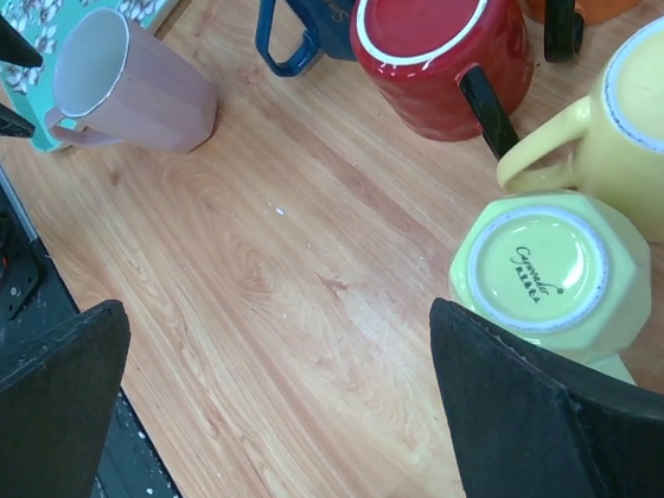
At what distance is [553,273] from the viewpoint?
194 millimetres

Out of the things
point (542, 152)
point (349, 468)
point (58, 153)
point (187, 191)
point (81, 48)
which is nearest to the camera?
point (542, 152)

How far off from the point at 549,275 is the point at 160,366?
32.3 cm

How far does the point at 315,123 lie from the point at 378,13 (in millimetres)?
119

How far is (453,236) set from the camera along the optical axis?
1.064ft

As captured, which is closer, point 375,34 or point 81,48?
point 375,34

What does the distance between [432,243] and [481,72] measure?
0.11 meters

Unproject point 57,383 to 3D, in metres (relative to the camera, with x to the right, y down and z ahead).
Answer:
(-0.056, 0.027, 0.098)

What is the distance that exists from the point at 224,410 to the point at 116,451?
0.12 meters

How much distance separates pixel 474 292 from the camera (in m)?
0.20

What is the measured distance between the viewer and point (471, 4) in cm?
25.3

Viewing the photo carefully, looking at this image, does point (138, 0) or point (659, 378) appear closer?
point (659, 378)

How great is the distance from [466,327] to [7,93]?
0.64 m

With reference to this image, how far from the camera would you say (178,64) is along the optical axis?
379 millimetres

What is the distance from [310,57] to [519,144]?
18.6 cm

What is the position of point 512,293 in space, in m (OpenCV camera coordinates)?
(0.067, 0.017, 0.199)

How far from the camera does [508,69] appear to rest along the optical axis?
0.28 metres

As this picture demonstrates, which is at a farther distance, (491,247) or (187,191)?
(187,191)

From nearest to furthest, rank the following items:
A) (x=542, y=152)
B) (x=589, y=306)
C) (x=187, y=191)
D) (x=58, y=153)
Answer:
(x=589, y=306) → (x=542, y=152) → (x=187, y=191) → (x=58, y=153)

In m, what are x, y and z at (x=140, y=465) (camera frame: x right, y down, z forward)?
(-0.157, 0.177, 0.400)

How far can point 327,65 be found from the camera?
0.39 meters

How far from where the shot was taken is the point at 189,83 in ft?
1.28

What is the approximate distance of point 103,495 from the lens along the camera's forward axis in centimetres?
40.8
